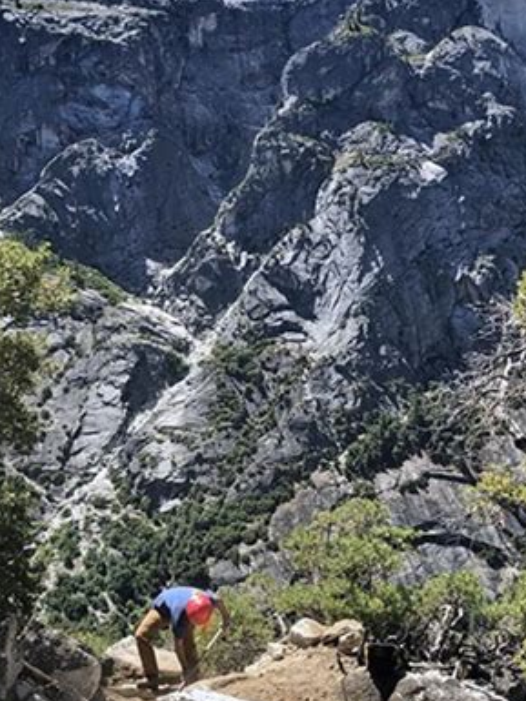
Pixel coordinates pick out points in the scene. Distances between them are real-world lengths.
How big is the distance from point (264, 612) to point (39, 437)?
8.72 meters

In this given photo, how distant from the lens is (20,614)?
14332 millimetres

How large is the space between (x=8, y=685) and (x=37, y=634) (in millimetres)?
2056

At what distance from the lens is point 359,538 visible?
19.7m

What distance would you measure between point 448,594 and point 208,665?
5208 mm

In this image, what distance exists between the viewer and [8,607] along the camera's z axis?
1403 cm

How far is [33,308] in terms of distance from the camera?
54.5ft

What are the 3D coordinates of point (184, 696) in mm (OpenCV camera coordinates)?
(-866, 3799, 9946)

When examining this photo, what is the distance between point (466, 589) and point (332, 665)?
7.82ft

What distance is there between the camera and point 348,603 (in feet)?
50.7

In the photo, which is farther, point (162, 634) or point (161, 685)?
point (162, 634)

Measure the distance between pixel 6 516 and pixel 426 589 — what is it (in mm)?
6975

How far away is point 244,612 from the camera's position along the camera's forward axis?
65.3 ft

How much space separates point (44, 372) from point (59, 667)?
5.89 m

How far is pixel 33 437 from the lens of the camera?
17.1 meters

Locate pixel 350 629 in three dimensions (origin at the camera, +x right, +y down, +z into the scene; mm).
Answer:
(1402, 4482, 14598)

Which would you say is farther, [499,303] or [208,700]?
[499,303]

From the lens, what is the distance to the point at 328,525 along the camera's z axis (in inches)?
898

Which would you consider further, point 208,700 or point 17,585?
point 17,585

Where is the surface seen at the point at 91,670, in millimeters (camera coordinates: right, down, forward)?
(-2760, 5146, 14483)

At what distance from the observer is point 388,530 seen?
19597 millimetres

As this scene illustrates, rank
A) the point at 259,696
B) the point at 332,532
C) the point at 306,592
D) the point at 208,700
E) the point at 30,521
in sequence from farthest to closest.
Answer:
the point at 332,532 > the point at 306,592 > the point at 30,521 > the point at 259,696 > the point at 208,700

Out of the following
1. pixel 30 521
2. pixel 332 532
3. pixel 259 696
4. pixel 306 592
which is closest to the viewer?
pixel 259 696
